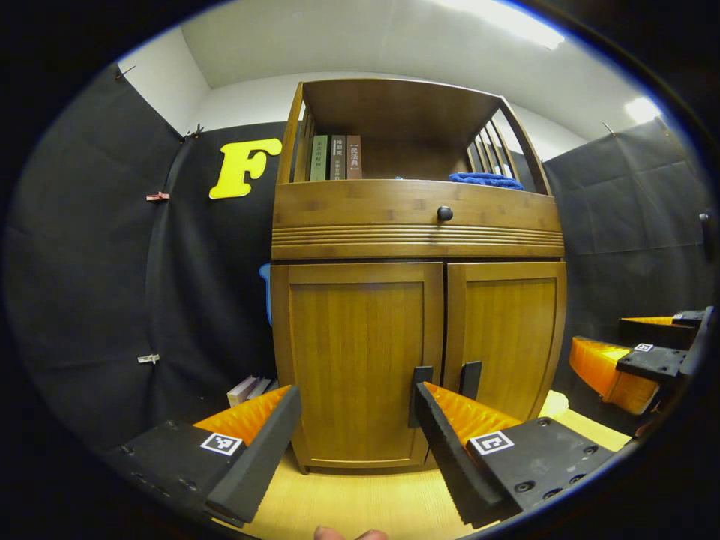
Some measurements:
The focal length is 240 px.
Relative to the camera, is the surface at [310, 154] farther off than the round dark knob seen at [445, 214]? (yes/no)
yes

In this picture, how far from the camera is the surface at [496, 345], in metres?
0.358m

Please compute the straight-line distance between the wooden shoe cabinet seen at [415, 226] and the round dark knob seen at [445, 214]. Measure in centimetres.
5.3cm

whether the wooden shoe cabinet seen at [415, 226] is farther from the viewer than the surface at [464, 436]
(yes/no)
yes

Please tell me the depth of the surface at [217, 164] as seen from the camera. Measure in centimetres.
79.8cm

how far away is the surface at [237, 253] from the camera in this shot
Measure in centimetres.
79.0cm

